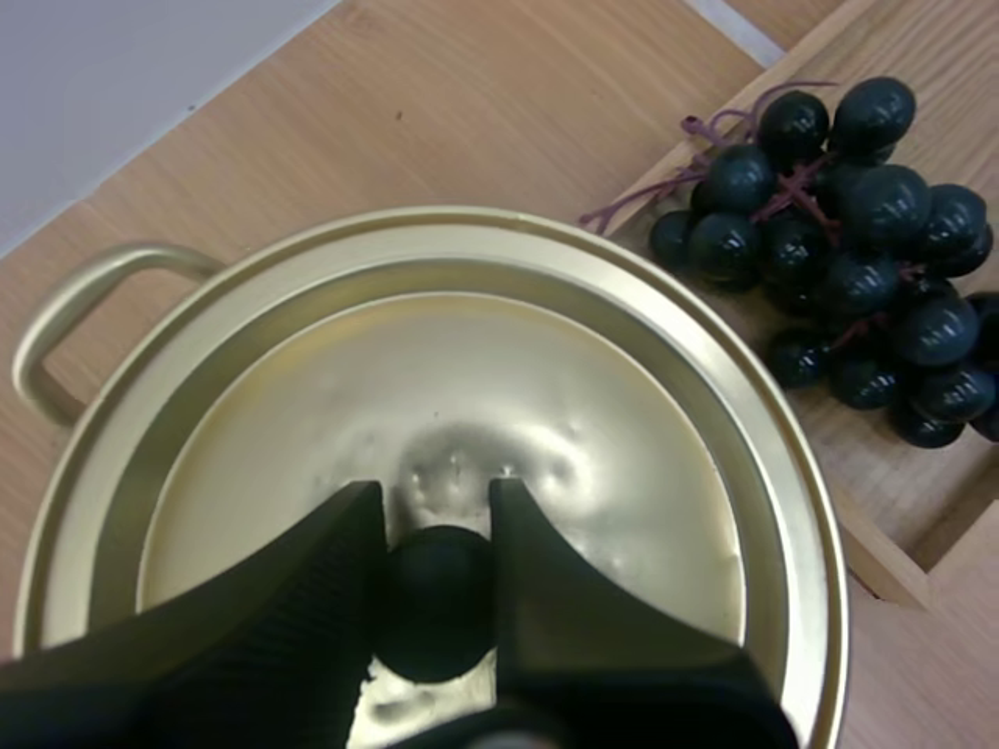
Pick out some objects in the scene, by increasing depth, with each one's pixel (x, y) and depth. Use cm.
dark grape bunch: [803, 203], 18.9 cm
wooden tray: [903, 507], 20.2 cm

